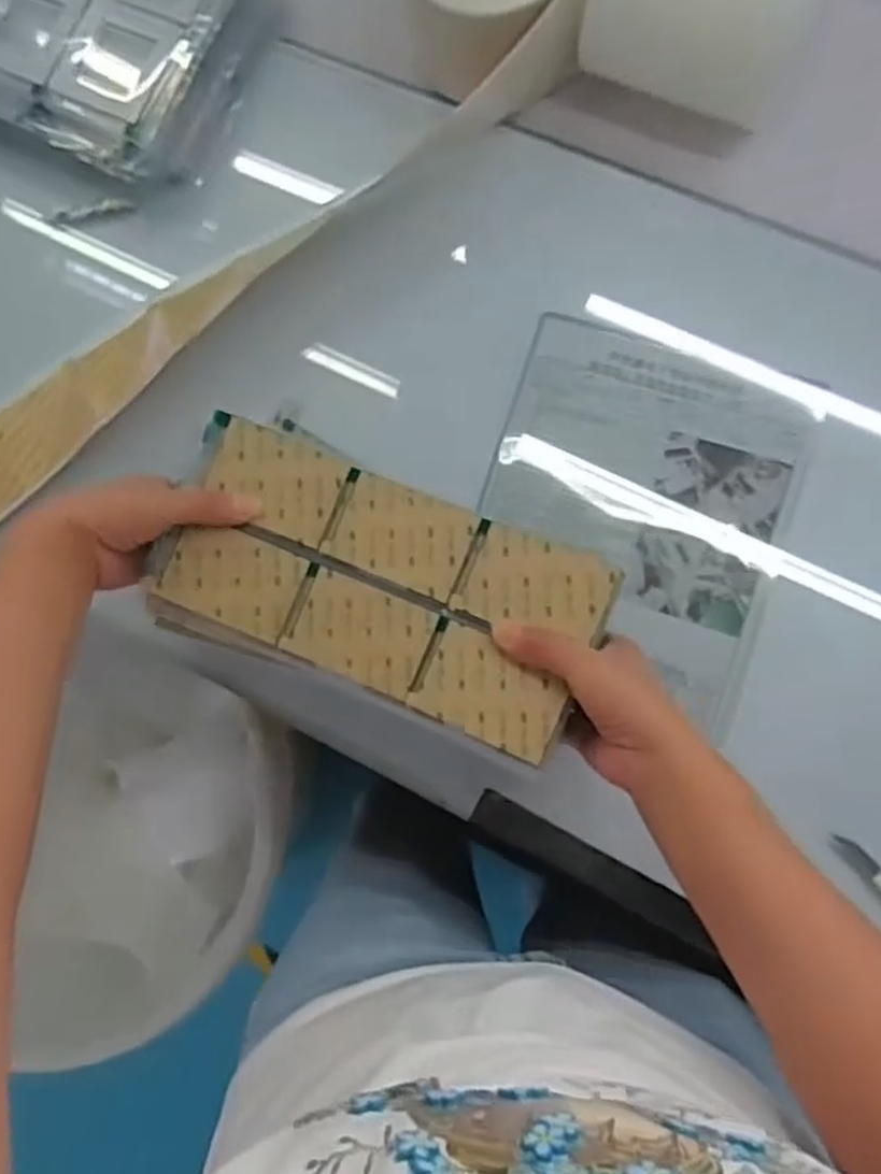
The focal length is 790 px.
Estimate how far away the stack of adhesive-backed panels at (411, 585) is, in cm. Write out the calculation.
Edges: (152, 552), (569, 713)
Physical size ~ 28.5 cm
Size in pixels = sqrt((569 - 152)**2 + (713 - 552)**2) = 447 px
Depth = focal length * physical size / size in pixels = 790 * 28.5 / 447 = 50.4 cm
